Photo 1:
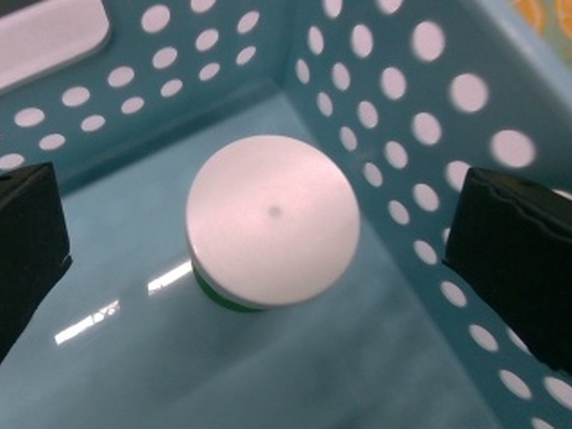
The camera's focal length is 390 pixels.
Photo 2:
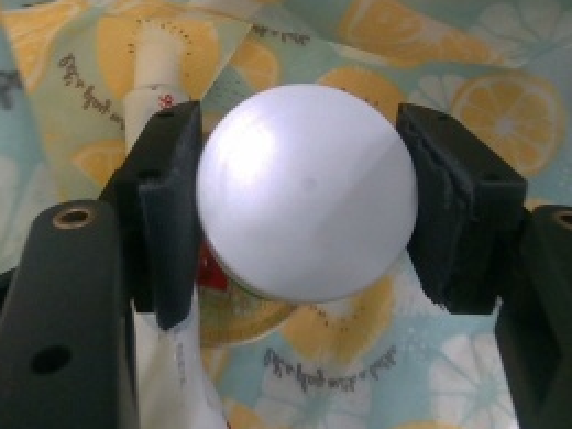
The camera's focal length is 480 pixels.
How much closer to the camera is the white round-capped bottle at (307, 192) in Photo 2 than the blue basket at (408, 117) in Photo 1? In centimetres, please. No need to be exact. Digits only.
3

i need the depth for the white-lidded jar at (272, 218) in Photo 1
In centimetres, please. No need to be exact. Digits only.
9

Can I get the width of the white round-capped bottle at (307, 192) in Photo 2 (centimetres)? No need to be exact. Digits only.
4

